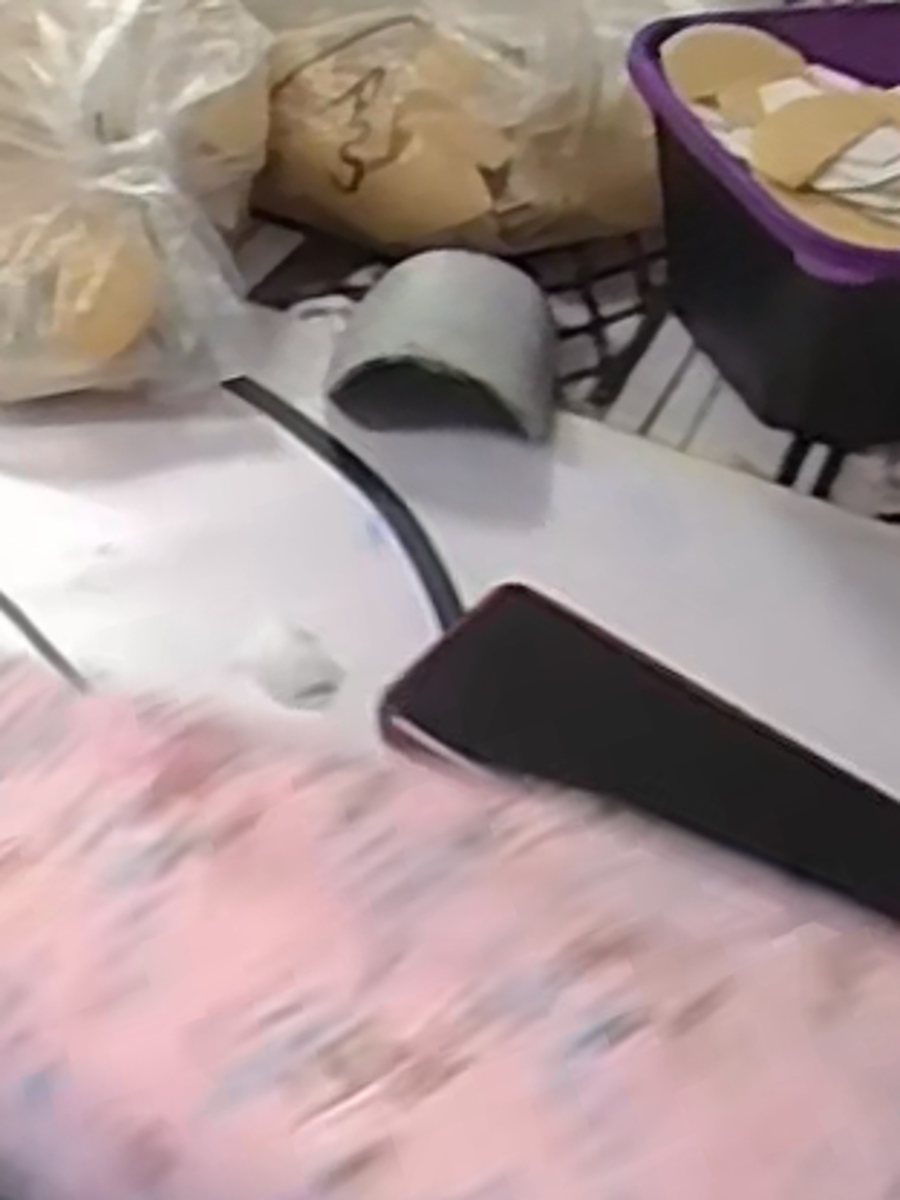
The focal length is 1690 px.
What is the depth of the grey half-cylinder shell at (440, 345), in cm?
64.5
